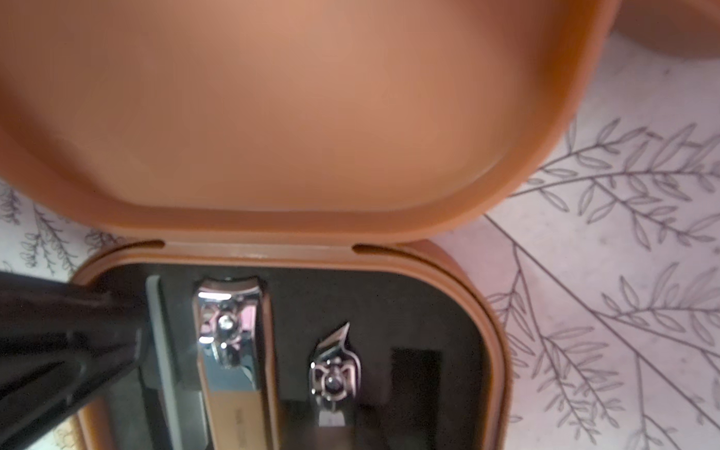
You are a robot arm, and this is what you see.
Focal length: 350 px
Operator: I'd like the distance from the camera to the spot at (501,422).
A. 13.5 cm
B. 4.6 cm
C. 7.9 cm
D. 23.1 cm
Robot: C
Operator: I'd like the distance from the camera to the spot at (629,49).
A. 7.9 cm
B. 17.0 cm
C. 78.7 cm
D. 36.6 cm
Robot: A
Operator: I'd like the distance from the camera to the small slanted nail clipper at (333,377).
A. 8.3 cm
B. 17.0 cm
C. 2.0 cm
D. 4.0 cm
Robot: A
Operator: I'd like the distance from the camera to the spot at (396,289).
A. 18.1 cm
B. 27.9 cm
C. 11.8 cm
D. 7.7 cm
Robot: D
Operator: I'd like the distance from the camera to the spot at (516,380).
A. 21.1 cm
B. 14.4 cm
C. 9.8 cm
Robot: C
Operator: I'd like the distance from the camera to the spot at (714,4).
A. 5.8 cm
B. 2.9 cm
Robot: A
